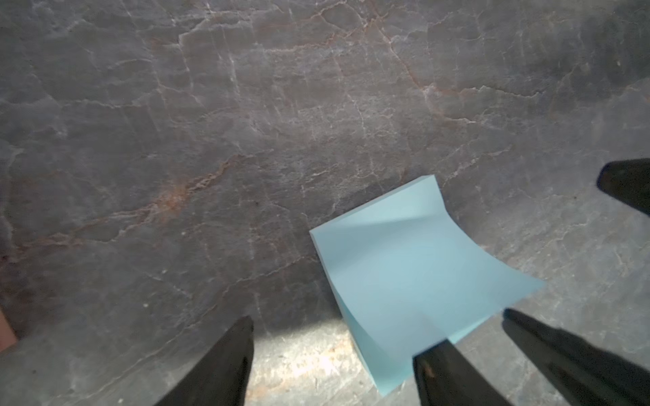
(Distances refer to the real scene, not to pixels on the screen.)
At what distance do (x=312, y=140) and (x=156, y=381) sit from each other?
0.132 m

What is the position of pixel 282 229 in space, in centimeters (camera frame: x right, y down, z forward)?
(-2.4, 1.5, 12.1)

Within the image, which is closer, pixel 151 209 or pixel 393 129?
pixel 151 209

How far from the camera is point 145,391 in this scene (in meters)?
0.104

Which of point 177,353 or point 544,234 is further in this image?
point 544,234

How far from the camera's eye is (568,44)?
0.177m

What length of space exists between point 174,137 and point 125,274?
0.207 ft

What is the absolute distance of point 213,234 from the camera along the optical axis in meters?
0.113

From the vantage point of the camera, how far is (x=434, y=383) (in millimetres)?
77

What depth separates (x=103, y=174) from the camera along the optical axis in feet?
0.340

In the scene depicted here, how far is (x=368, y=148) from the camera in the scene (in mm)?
134

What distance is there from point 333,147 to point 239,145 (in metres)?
0.050

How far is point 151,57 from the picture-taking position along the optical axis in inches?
4.34

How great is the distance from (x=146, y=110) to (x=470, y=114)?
18.8 cm

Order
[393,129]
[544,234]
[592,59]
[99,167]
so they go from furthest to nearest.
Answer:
[592,59], [544,234], [393,129], [99,167]

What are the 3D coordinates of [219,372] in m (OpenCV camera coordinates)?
(-0.032, 0.048, 0.068)

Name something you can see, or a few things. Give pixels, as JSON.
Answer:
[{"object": "top page", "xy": [414, 253]}]

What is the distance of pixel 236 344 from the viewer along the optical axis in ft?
0.257
